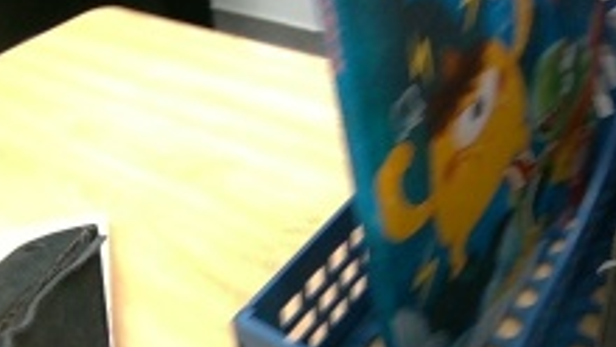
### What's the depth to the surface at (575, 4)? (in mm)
Approx. 290 mm

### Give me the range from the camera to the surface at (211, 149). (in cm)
Approx. 44.1 cm

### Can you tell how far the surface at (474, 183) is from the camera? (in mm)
Approx. 241 mm

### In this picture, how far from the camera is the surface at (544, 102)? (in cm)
Approx. 28.4 cm

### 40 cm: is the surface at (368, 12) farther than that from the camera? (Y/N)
N

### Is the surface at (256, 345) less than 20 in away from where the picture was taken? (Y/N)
Y

